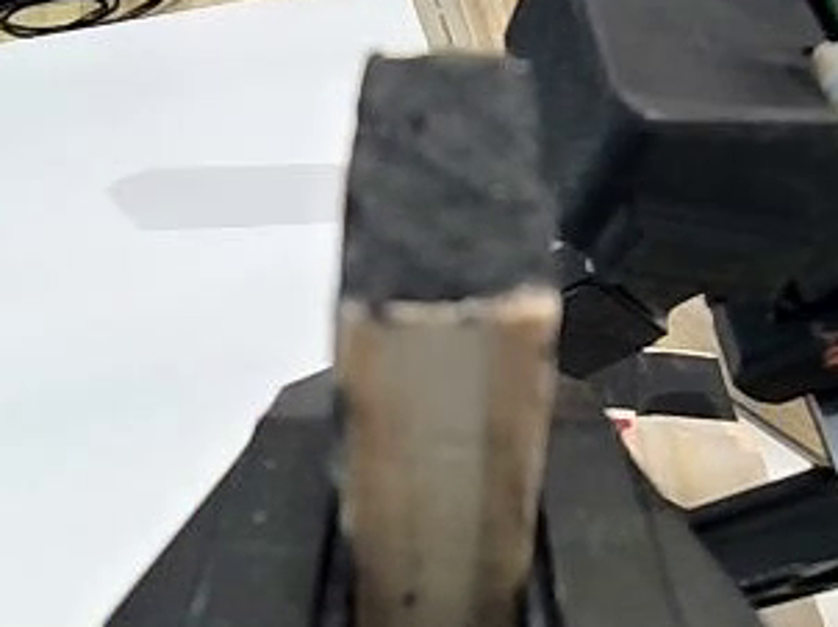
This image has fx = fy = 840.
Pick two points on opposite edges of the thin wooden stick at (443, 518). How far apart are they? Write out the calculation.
Actual span ~ 1.4 cm
Edge pixels: (343, 512), (534, 524)
Span in pixels = sqrt((534 - 343)**2 + (524 - 512)**2) = 191 px
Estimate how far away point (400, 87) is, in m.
0.060
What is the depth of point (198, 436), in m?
0.220
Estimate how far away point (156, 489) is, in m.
0.208
